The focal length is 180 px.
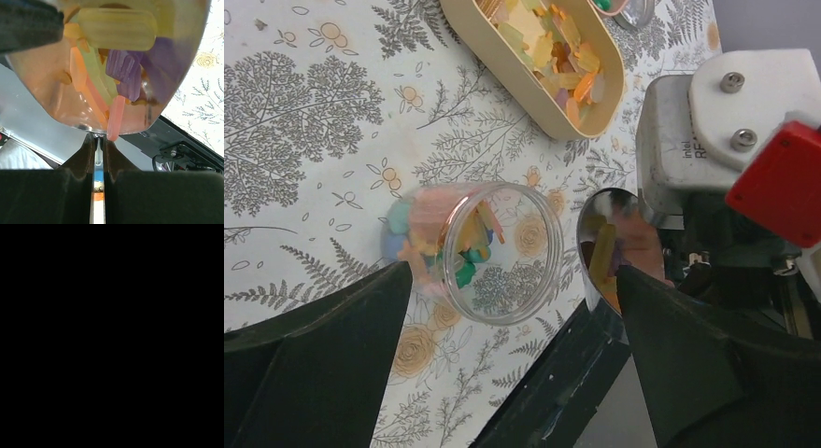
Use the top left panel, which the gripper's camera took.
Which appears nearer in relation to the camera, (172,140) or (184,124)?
(184,124)

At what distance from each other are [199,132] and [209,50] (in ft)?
0.53

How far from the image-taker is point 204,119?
29.8cm

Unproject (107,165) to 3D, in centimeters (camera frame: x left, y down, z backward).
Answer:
(0.2, 2.4, -8.2)

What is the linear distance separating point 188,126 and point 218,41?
0.16 metres

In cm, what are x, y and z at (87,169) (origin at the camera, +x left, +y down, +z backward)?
(1.0, 2.4, -7.5)

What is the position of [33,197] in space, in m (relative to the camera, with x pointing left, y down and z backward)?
(0.014, 0.015, -0.031)

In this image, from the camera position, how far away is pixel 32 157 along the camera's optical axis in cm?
88.8

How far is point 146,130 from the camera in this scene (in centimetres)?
37.3

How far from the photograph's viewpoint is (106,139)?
123 millimetres

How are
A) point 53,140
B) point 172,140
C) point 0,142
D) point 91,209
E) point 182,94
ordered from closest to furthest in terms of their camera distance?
1. point 91,209
2. point 182,94
3. point 172,140
4. point 53,140
5. point 0,142

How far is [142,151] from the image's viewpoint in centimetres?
44.5

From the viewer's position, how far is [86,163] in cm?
8.5

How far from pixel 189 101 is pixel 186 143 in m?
0.12

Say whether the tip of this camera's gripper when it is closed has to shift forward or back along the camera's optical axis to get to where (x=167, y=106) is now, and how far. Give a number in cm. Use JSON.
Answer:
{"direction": "forward", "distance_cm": 15.3}

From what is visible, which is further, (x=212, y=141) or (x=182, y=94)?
(x=212, y=141)

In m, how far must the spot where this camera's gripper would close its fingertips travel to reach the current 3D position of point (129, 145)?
0.30

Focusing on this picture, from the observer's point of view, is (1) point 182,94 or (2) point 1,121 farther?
(2) point 1,121

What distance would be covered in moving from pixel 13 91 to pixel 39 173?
453 mm

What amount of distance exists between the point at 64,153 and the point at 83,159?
1.925ft

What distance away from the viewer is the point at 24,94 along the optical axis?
0.42 metres

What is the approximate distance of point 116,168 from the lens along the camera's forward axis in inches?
3.09

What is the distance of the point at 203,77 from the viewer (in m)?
0.24

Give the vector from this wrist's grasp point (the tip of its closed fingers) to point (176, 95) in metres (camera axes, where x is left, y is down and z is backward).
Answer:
(-0.105, -0.045, -0.130)

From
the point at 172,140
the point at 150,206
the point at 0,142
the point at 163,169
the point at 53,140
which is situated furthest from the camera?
the point at 0,142

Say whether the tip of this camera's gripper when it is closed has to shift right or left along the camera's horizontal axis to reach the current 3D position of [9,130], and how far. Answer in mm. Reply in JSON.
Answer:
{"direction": "left", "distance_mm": 365}
